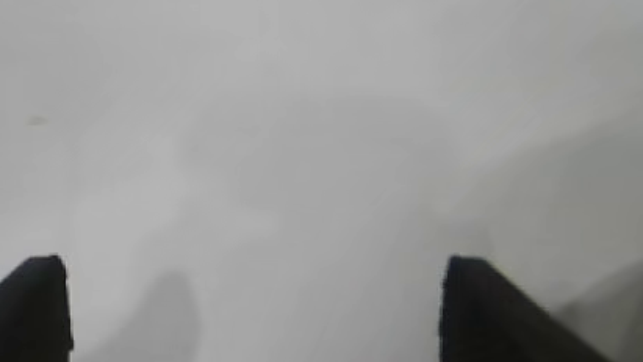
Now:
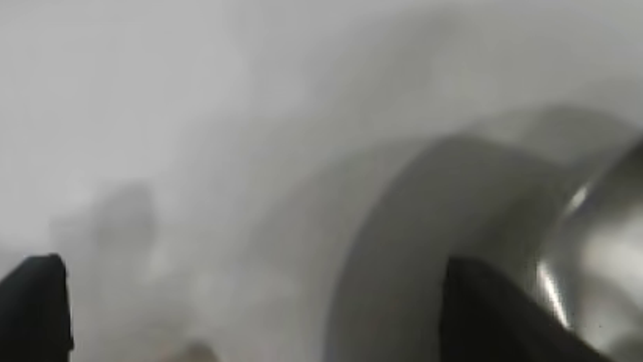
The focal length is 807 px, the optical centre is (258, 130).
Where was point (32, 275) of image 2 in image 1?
on the gripper
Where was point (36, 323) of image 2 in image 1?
on the gripper
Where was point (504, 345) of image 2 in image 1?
on the gripper
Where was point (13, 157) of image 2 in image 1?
out of view
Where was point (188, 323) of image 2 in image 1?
out of view
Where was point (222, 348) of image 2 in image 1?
out of view
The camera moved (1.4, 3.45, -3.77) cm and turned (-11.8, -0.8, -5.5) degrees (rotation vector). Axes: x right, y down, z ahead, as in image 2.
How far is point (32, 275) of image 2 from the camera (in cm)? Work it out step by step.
Same point in image 1: it moves with the camera, so can't triangulate
Depth ≈ 11.1 cm
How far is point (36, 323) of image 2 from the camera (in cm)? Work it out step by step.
Same point in image 1: it moves with the camera, so can't triangulate
Depth ≈ 10.4 cm
